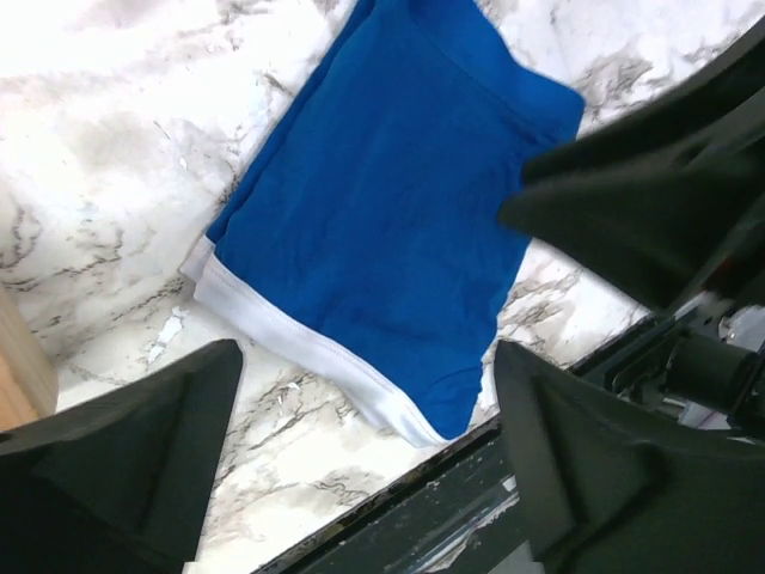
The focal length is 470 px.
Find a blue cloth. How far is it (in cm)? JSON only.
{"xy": [356, 224], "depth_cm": 23.2}
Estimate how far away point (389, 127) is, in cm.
22.8
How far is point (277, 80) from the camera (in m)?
0.204
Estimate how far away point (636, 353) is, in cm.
41.5
